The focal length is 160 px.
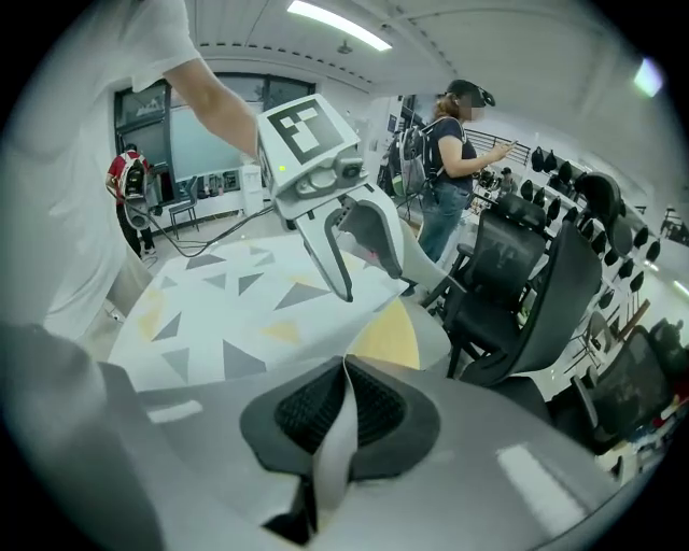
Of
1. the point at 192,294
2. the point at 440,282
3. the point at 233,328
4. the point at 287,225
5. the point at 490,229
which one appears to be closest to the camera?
the point at 287,225

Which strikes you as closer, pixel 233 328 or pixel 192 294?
pixel 233 328

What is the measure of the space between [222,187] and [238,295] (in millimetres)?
3351

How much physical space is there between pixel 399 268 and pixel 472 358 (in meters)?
1.394

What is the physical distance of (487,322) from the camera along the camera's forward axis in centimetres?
66.6

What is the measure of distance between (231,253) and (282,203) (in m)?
0.376

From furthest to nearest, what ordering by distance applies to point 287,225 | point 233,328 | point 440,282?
point 440,282 → point 233,328 → point 287,225

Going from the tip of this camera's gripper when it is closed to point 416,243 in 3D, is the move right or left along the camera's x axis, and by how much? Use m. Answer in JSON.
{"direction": "right", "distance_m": 0.326}

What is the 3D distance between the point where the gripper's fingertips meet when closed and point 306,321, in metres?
0.177

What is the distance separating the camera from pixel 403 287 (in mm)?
368

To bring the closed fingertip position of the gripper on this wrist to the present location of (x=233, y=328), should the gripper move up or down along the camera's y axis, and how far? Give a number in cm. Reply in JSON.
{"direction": "down", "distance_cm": 3.6}

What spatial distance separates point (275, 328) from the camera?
10.01 inches

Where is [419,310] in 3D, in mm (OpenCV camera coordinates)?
(349, 154, 708)

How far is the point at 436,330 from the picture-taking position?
0.619 metres

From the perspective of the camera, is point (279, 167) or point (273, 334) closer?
point (279, 167)

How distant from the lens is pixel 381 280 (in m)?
0.379

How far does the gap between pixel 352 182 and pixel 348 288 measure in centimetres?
10.6

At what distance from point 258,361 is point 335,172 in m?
0.256

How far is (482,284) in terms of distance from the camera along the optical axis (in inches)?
36.28

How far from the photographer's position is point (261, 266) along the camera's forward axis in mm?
374

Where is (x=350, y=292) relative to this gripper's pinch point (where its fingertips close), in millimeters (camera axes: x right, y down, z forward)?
(14, -38, 58)

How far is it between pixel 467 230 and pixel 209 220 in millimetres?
3622

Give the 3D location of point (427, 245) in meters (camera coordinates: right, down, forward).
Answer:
(0.557, -0.208, 1.002)

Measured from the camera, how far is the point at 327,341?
9.68 inches

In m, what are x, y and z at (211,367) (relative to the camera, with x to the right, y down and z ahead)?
(-0.199, 0.136, 0.187)

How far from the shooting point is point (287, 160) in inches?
4.16
